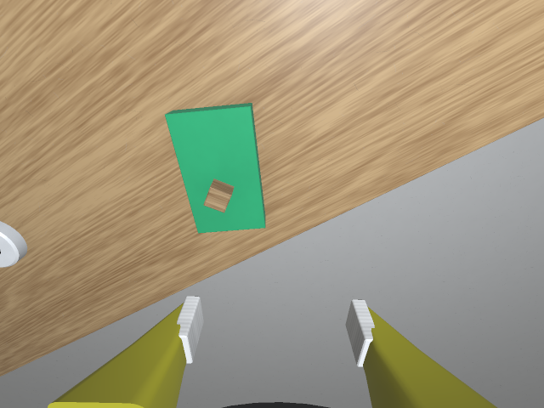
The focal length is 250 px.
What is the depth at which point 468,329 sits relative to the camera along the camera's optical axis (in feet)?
5.476

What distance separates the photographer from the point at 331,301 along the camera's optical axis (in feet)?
5.006

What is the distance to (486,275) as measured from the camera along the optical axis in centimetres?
143.5

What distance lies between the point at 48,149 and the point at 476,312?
214.8 cm

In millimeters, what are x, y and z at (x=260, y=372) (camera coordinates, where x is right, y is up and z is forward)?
(-86, -1261, 1898)

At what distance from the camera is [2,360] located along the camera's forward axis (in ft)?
1.968

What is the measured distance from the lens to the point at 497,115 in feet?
1.107

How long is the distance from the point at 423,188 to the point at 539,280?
3.373ft

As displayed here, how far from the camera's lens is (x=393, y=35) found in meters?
0.293

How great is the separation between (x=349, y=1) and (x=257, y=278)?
132.7 cm

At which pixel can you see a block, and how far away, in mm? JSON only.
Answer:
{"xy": [218, 195], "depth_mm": 324}

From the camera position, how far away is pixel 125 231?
42.3 cm

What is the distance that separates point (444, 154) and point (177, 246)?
442 mm

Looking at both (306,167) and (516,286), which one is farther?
(516,286)

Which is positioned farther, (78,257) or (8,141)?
(78,257)

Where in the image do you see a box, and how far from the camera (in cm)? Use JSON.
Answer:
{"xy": [220, 159], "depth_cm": 33.0}

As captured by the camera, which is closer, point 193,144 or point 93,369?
point 193,144

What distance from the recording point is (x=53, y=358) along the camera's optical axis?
5.854 ft

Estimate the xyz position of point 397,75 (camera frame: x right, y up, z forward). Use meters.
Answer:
(0.155, 0.159, 0.313)
